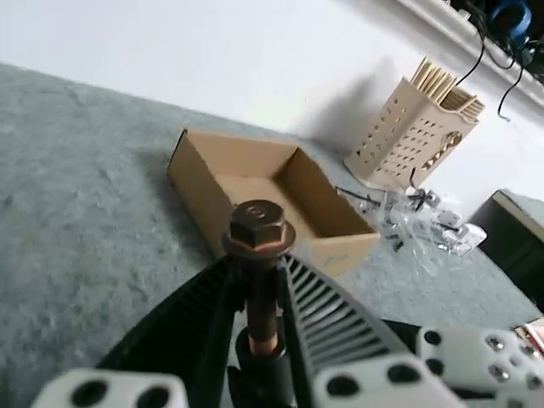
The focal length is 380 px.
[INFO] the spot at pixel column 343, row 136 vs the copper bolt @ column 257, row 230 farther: The spot at pixel column 343, row 136
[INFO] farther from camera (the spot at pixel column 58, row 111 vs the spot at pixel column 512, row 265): The spot at pixel column 512, row 265
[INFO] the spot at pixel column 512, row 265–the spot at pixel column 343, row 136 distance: 708mm
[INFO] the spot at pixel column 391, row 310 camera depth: 382mm
